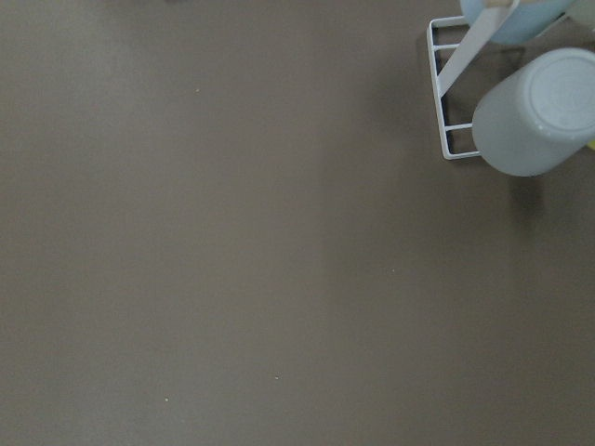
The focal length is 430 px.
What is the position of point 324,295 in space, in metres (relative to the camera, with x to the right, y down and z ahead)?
(0.026, 0.067, 0.409)

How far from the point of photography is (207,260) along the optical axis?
1.374 feet

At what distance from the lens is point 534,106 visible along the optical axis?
0.849ft

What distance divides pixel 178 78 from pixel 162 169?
0.09 metres

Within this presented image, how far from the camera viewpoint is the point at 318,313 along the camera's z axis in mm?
409

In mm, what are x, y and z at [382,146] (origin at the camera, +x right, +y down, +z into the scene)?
(81, -75, 412)

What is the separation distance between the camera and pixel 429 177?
0.41 meters

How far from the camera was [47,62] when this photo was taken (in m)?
0.44

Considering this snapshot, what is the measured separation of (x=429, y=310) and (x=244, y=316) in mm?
175

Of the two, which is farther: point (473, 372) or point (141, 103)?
point (141, 103)

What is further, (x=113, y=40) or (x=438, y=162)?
(x=113, y=40)

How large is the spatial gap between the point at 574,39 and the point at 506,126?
0.21 metres

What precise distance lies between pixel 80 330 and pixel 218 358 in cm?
14.1

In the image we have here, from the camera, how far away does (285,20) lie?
0.43 meters

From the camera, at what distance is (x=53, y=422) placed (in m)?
0.42

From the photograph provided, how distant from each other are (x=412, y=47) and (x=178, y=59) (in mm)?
229

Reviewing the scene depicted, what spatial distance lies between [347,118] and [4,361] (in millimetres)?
418

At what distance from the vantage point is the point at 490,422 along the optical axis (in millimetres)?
396

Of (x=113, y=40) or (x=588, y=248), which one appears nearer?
(x=588, y=248)

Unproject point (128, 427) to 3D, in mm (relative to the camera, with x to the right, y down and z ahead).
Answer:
(-164, 198, 419)

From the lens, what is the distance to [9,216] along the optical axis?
0.44 m
